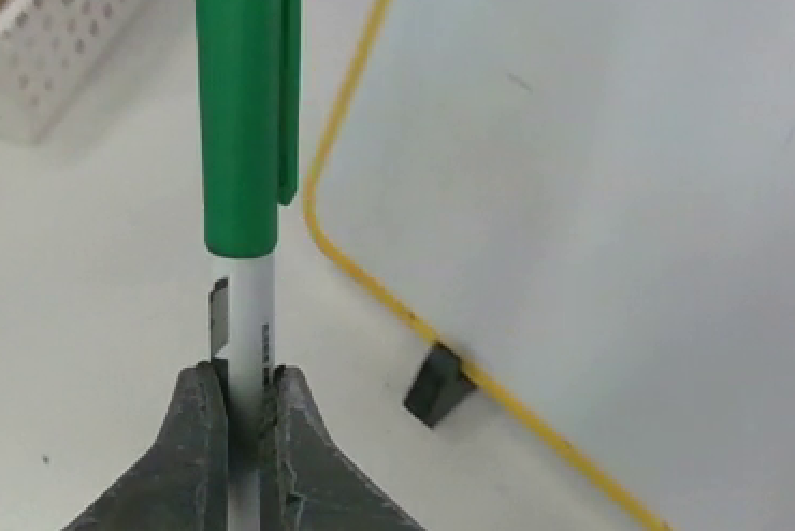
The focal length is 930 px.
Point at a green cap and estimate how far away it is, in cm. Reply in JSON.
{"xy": [248, 3], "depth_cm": 12.1}
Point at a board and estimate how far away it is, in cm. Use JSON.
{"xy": [748, 153], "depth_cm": 27.5}
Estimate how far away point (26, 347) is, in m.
0.438
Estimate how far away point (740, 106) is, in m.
0.275
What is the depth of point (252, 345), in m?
0.136
